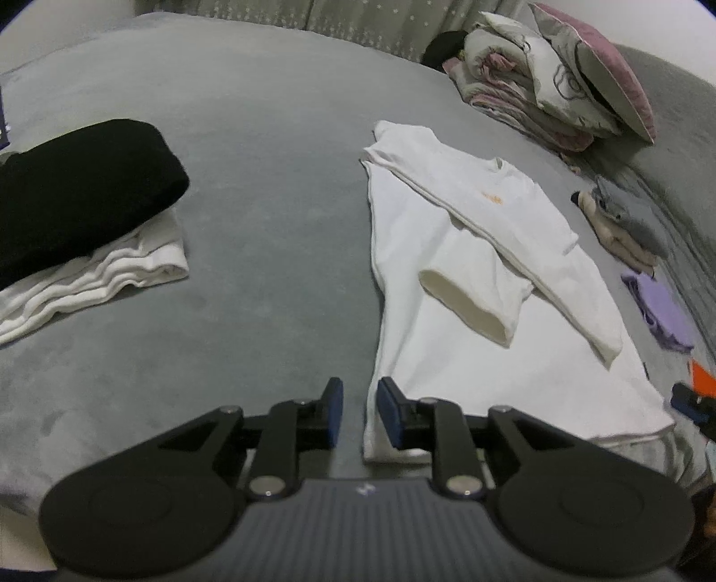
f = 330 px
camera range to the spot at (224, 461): 0.072m
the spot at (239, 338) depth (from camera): 0.175m
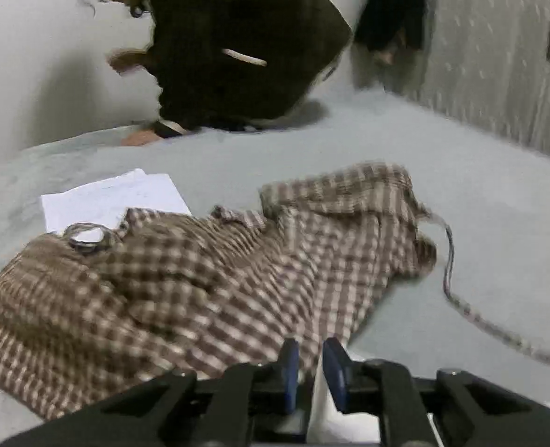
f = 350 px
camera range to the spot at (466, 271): 0.375m
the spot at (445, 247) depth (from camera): 0.422m
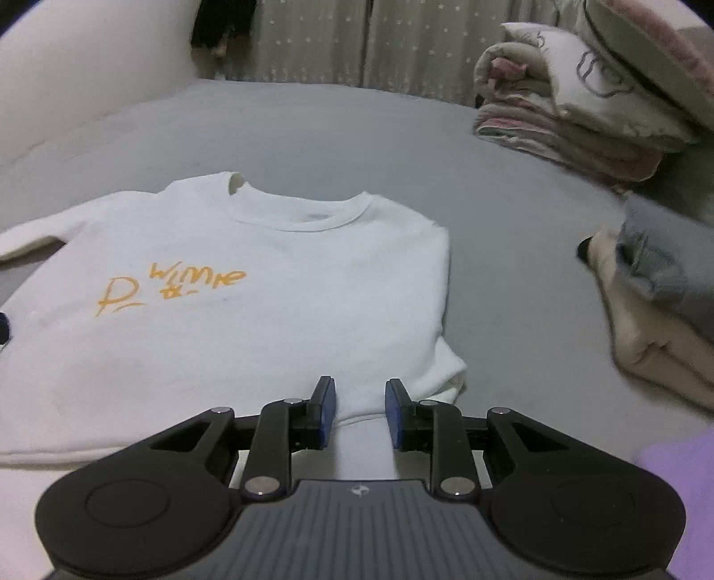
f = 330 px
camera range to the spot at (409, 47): 1.640m
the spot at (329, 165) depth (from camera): 0.405m
